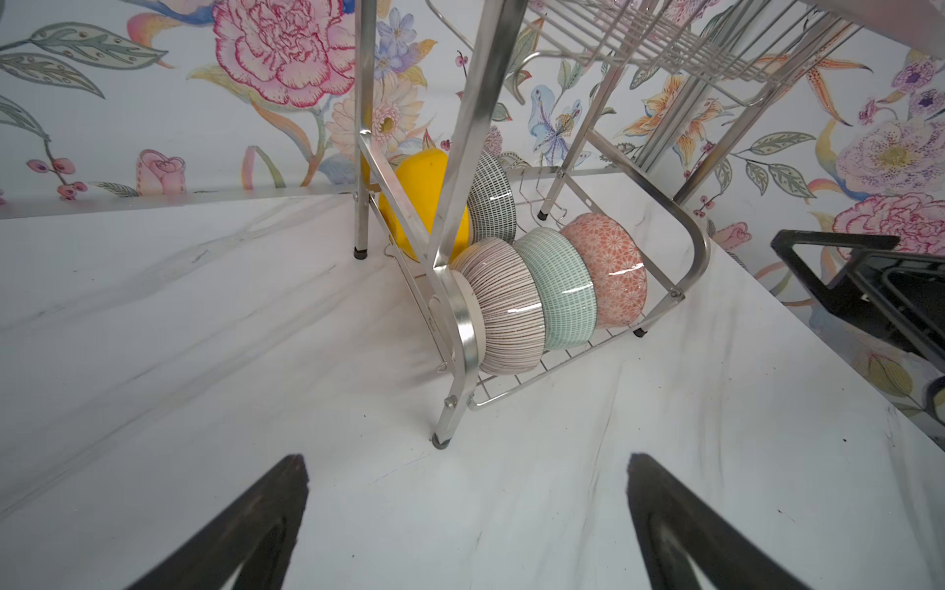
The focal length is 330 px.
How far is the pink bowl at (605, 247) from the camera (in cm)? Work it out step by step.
Real span ≈ 10.7 cm
Opposite edges: (589, 213), (631, 323)
Apparent span = √((631 − 589)² + (323 − 213)²) = 118 px
Depth = focal length × real span ÷ apparent span = 330 × 10.7 ÷ 118 = 29.9 cm
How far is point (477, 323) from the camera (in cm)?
23.2
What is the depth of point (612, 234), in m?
0.302
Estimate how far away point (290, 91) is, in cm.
40.6
